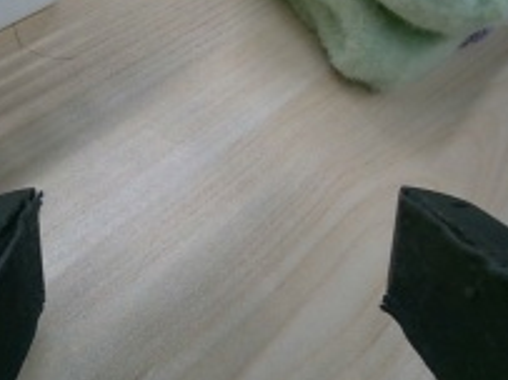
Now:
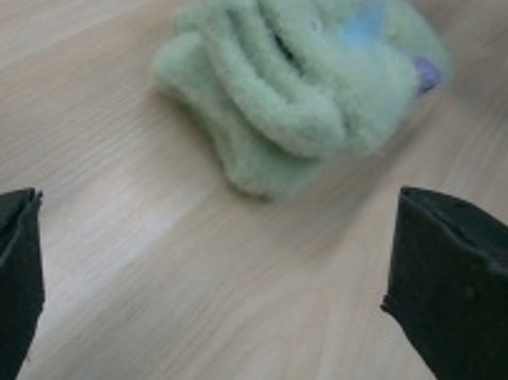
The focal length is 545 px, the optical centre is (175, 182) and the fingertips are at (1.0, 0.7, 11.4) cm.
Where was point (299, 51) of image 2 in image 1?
out of view
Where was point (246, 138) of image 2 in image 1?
[359, 14]
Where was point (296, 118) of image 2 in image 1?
out of view
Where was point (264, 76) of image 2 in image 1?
out of view
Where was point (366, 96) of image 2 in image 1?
out of view
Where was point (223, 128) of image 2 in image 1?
[333, 7]
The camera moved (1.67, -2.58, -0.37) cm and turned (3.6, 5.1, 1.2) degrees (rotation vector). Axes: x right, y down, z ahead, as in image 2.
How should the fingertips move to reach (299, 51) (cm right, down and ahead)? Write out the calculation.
Match in image 1: out of view, so can't triangulate
Estimated depth ~ 15.9 cm
Right of the camera = (x - centre x) * depth / focal length = (299 - 175) * 15.9 / 545 = 3.6 cm
Down from the camera = (y - centre y) * depth / focal length = (51 - 182) * 15.9 / 545 = -3.8 cm
From the fingertips = (right, down, depth) - fingertips = (3.6, -3.8, 15.9) - (1.0, 0.7, 11.4) = (2.6, -4.5, 4.5) cm
Between the fingers? no
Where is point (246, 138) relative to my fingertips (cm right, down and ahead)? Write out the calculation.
Match in image 1: (359, 14)
Lens distortion: small
With the camera's turn undone = (359, 14) rotated by (-3.6, -5.1, -1.2) degrees = (301, 51)
Parallax in y = 51 - 138 = -87 px
Pixels from centre = 51 - 182 = -131 px
Depth = (focal length * move down - pixels from centre * move ahead) / parallax = (545 * (-2.58) - (-131) * (-0.37)) / (-87) = (-1406.1 - 48.47) / (-87) = -1454.57 / (-87) = 16.7 cm
Right of the camera = (x - centre x) * depth / focal length = (246 - 175) * 16.7 / 545 = 2.2 cm
Down from the camera = (y - centre y) * depth / focal length = (138 - 182) * 16.7 / 545 = -1.3 cm
From the fingertips = (right, down, depth) - fingertips = (2.2, -1.3, 16.7) - (1.0, 0.7, 11.4) = (1.2, -2.0, 5.3) cm
Between the fingers? no
